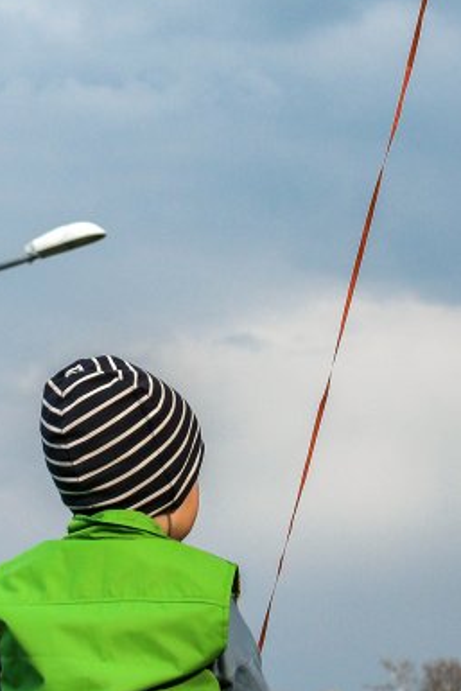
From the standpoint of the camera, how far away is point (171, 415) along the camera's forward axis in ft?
8.12

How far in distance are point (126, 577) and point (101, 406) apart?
0.23m

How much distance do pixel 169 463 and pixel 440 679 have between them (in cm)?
7093

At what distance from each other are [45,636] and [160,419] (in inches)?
12.7

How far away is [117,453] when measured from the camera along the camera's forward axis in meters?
2.43

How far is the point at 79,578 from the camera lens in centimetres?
233

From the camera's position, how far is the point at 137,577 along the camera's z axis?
2.31 m

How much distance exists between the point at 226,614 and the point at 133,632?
4.3 inches

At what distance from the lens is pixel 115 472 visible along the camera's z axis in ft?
7.99

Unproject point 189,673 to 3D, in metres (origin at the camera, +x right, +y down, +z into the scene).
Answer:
(-0.05, 0.37, 2.27)

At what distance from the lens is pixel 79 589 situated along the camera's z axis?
233 centimetres

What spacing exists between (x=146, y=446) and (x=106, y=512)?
0.10 metres

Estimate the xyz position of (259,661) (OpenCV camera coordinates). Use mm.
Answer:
(35, 374, 2361)

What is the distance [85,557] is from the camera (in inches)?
92.7

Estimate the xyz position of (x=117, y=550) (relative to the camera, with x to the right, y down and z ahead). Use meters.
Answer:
(-0.13, 0.24, 2.34)

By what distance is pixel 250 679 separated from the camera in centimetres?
233

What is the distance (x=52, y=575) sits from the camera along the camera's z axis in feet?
7.72

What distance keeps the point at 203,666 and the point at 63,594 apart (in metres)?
0.19
